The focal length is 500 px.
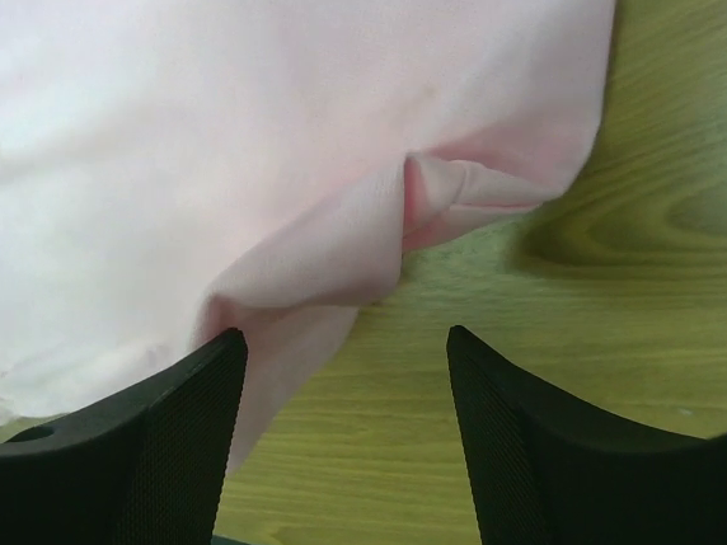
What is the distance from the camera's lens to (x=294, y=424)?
269 mm

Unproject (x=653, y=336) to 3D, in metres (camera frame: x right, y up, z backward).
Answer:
(0.090, -0.020, -0.155)

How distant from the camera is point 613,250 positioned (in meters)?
0.150

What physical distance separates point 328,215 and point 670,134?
0.305 ft

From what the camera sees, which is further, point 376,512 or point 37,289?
point 37,289

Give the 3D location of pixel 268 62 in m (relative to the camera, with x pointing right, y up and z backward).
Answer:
(-0.032, 0.071, -0.170)

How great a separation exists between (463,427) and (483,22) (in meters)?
0.110

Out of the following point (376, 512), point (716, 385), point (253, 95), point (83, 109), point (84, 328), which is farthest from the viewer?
point (84, 328)

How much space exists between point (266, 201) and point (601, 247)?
124mm

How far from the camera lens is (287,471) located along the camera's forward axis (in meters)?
0.295

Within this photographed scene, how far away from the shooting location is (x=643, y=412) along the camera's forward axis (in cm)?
16.8

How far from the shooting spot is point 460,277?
0.179 m

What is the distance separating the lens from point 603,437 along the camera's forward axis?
0.223 feet

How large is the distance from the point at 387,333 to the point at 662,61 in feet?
0.431

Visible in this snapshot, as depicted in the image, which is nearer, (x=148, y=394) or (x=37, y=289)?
(x=148, y=394)

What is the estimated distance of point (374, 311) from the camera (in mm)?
205

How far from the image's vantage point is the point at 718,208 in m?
0.132

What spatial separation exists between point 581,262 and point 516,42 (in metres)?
0.068

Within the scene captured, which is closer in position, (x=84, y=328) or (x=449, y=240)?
(x=449, y=240)

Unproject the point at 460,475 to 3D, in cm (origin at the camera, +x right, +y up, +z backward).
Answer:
(4.4, -9.2, -22.5)

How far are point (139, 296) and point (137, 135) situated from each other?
10.4 centimetres

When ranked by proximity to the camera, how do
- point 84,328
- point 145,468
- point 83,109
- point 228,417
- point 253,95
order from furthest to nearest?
point 84,328 → point 83,109 → point 253,95 → point 228,417 → point 145,468

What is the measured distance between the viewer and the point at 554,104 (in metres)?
0.139
